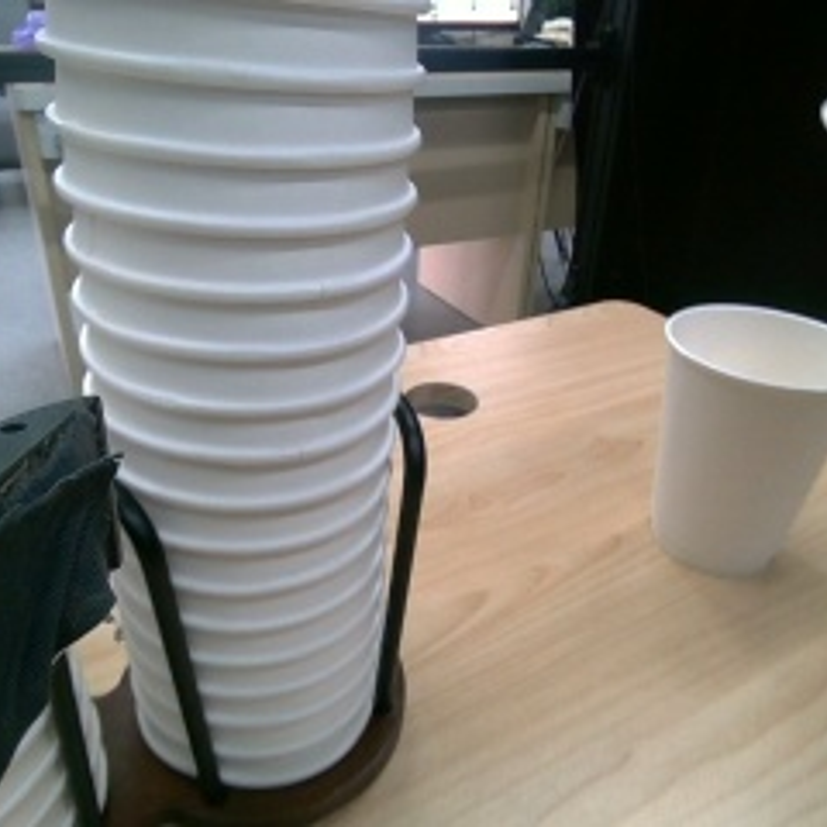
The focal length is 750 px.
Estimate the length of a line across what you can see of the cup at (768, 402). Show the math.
True size ≈ 12.4 cm
Opposite edges: (755, 570), (776, 312)
Apparent size = √((776 − 755)² + (570 − 312)²) = 259 px
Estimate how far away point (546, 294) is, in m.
2.086
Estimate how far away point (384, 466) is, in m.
0.220
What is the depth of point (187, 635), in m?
0.210
